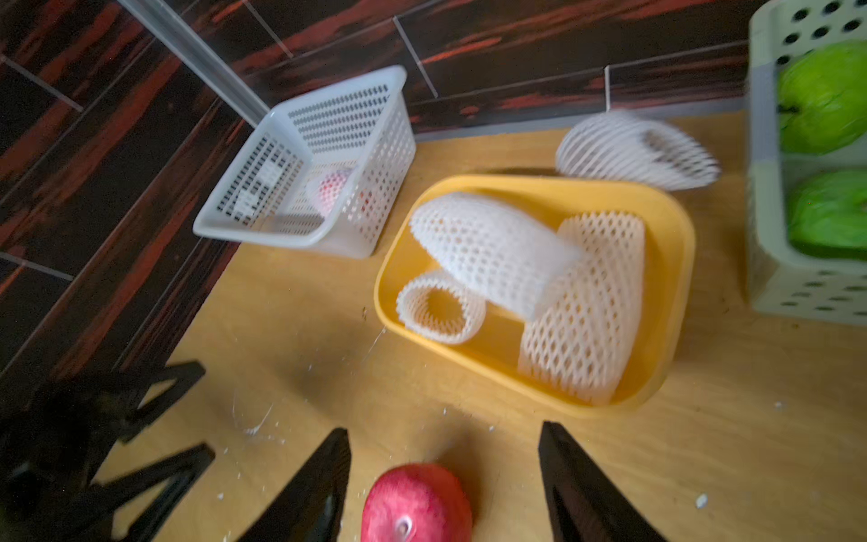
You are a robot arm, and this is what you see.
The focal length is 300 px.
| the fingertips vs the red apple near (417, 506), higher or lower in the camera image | higher |
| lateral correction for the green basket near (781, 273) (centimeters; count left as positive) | -19 |
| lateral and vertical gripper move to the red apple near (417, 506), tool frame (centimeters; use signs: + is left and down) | [2, 13] |
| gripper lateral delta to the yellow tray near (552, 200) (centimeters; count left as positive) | -10 |
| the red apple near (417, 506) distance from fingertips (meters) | 0.14 |
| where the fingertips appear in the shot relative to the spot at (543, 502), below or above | above |
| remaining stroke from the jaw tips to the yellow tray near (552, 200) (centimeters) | 21 |
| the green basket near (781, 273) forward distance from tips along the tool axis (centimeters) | 9 |
